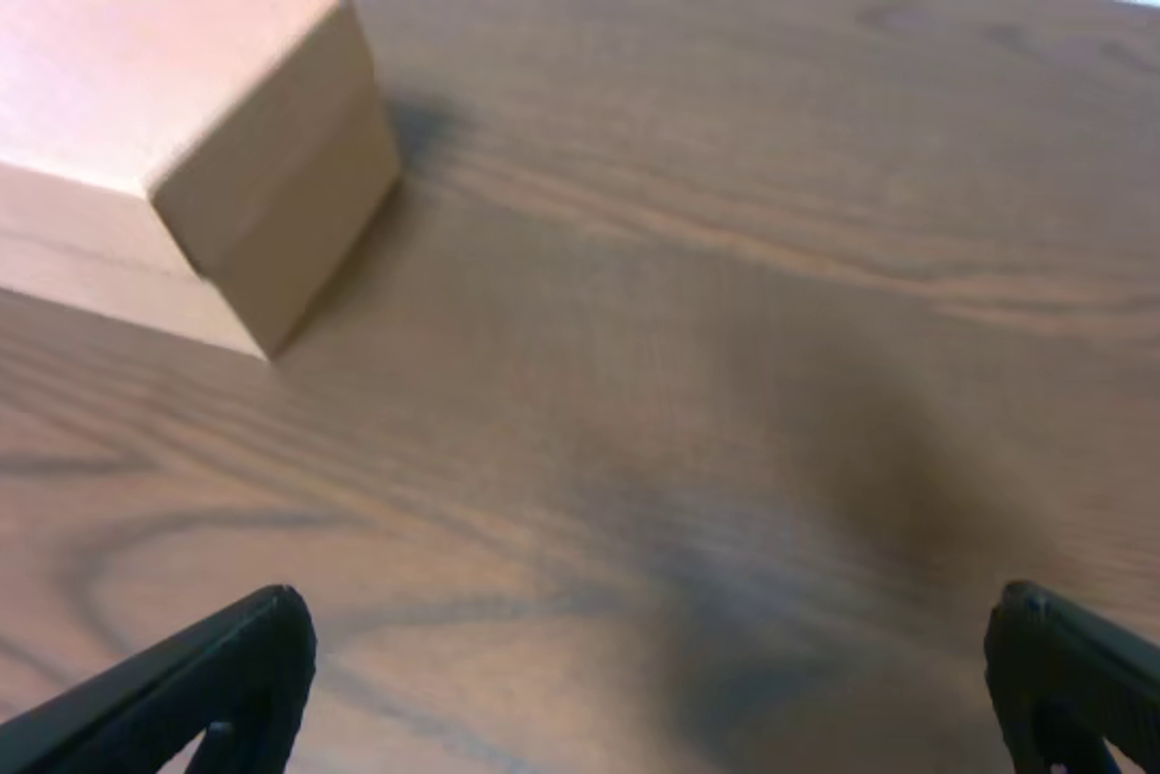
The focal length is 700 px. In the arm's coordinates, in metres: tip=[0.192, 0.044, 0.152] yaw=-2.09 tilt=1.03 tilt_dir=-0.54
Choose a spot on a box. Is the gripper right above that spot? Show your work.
Box: at (183, 164)
Spot straight below the gripper: (626, 768)
Gap right in the image: about -0.155 m
Gap up in the image: about 0.167 m
Image right, in the arm's axes = (cos(yaw), sin(yaw)) = (cos(-2.09), sin(-2.09)) = (-0.496, -0.868)
Image up, in the arm's axes = (-sin(yaw), cos(yaw)) = (0.868, -0.496)
Move = gap right * image right + gap up * image up = -0.155 * (-0.496, -0.868) + 0.167 * (0.868, -0.496) = (0.222, 0.052) m
Goal = tip + move = (0.192, 0.044) + (0.222, 0.052) = (0.414, 0.096) m
Distance to move = sqrt(0.222^2 + 0.052^2) = 0.228 m
Lined up (within 0.02 m)? 0.228 >= 0.02, so no
